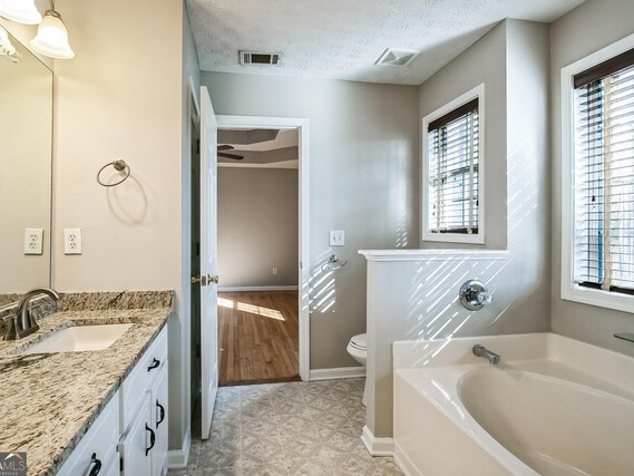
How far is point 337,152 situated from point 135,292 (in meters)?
1.84

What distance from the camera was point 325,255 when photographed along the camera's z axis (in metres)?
2.69

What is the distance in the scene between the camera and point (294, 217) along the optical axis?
675 cm

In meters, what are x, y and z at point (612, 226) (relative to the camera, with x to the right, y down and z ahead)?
(1.51, -0.06, 1.67)

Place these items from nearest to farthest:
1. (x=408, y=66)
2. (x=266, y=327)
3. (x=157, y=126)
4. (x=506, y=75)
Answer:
1. (x=157, y=126)
2. (x=506, y=75)
3. (x=408, y=66)
4. (x=266, y=327)

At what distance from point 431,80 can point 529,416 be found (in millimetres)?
2455

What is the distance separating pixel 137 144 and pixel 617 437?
2585 mm

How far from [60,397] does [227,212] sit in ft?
19.3

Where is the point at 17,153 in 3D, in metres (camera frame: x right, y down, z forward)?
(-1.24, -0.35, 1.31)

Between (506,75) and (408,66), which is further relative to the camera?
(408,66)

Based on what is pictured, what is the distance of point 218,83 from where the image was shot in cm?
253

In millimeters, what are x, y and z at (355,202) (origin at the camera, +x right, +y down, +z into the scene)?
(331, -305, 2748)

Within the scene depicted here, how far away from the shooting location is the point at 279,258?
22.0 ft

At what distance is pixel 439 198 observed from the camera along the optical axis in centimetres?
264

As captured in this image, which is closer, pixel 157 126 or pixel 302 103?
pixel 157 126

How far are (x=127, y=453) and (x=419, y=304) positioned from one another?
1451 millimetres

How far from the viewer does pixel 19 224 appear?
53.0 inches

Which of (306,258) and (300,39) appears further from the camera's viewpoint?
(306,258)

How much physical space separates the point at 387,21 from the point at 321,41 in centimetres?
45

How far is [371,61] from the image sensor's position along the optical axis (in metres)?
2.43

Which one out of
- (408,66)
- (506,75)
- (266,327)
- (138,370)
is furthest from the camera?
(266,327)

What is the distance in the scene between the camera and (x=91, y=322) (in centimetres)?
138

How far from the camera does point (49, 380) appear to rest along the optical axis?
83cm
